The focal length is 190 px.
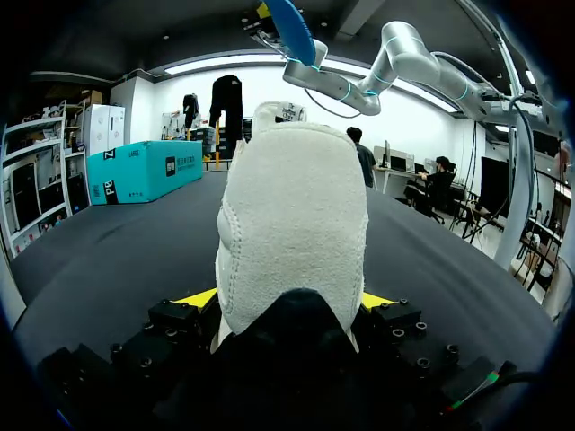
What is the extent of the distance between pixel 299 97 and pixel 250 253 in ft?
11.412

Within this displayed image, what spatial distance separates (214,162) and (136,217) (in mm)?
2529

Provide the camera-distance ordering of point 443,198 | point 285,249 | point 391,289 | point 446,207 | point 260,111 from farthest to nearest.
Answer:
point 446,207, point 443,198, point 260,111, point 391,289, point 285,249

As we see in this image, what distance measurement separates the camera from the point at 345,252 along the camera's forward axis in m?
0.063

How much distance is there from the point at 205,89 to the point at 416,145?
4330mm

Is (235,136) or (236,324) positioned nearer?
(236,324)

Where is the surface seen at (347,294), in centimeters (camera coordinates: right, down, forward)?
(2.3, 2.8, 6.6)

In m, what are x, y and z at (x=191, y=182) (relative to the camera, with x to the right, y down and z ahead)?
(-0.345, -0.138, 0.628)

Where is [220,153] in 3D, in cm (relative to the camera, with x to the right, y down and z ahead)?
(-97.2, -98.8, 259.6)

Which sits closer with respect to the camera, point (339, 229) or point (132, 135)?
point (339, 229)

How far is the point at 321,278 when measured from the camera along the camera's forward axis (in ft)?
0.205

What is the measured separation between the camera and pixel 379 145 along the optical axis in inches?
122.40

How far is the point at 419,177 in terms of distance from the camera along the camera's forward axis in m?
2.733

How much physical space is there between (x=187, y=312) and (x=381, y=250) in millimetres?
226

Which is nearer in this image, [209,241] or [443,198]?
[209,241]

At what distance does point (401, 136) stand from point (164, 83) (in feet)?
16.123

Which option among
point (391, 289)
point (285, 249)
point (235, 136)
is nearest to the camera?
point (285, 249)

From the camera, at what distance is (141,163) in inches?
13.67

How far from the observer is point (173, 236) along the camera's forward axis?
0.769 ft

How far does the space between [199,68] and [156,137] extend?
1.571m

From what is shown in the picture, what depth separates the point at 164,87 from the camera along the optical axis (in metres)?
2.513

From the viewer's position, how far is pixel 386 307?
71 mm

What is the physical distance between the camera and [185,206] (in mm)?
362
